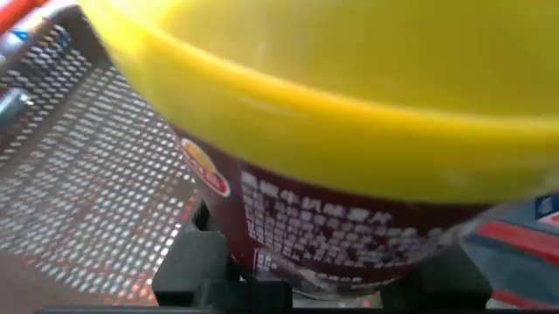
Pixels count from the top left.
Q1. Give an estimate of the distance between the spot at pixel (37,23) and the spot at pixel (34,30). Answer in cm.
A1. About 0.9 centimeters

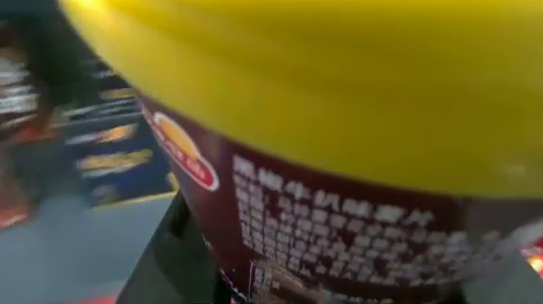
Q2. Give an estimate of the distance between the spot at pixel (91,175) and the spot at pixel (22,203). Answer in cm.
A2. About 7.6 centimeters

